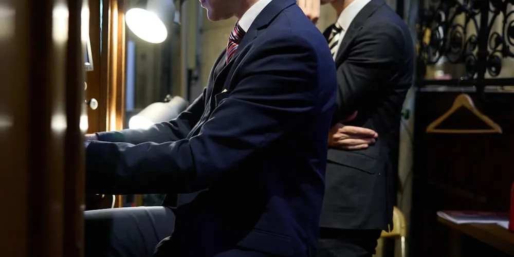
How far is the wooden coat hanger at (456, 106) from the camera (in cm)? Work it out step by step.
Endpoints: (426, 129), (502, 129)
Actual size ~ 35.0 cm
Size in the image = 502 - 426 = 76 px
Focal length ~ 520 px
Distance = focal length * actual size / size in the image = 520 * 35.0 / 76 = 239.5 cm
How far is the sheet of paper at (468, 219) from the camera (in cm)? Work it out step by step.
Endpoints: (437, 215), (508, 219)
Actual size ~ 28.7 cm
Size in the image = sqrt((508 - 437)**2 + (219 - 215)**2) = 71 px
Distance = focal length * actual size / size in the image = 520 * 28.7 / 71 = 210.2 cm
